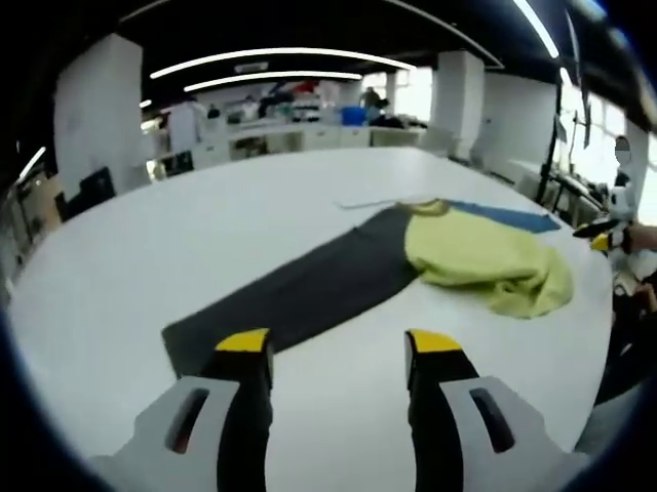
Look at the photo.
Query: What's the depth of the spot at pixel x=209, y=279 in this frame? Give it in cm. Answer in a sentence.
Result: The spot at pixel x=209, y=279 lies at roughly 25.7 cm from the camera.
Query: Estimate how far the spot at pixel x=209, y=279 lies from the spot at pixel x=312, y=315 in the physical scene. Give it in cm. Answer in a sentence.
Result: The estimated distance from the spot at pixel x=209, y=279 to the spot at pixel x=312, y=315 is 15.4 cm.
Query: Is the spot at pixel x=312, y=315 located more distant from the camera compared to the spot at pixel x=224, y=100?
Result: Nope.
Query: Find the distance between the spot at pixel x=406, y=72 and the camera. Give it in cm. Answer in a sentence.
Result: The z-distance from the camera to the spot at pixel x=406, y=72 is 413.5 cm.
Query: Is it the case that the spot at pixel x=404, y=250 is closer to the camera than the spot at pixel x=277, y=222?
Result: Yep.
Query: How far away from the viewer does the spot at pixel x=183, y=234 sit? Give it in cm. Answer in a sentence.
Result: The image puts the spot at pixel x=183, y=234 at a depth of 35.1 cm.
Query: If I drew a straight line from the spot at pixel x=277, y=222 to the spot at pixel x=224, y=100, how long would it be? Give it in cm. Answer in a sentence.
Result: The distance separating the spot at pixel x=277, y=222 and the spot at pixel x=224, y=100 is roughly 618.6 cm.
